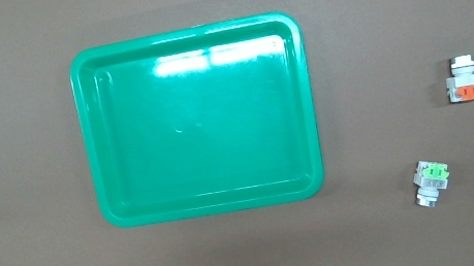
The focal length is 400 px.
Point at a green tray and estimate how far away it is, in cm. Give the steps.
Position in the image: (197, 120)
Edge pixels: (85, 142), (312, 101)
Apparent size = √((312 - 85)² + (142 - 101)²) = 231 px
Real size ≈ 33.2 cm
Depth = focal length × real size / apparent size = 400 × 33.2 / 231 = 57.5 cm
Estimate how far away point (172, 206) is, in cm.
60.1
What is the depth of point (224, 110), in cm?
58.9
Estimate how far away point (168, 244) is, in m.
0.623
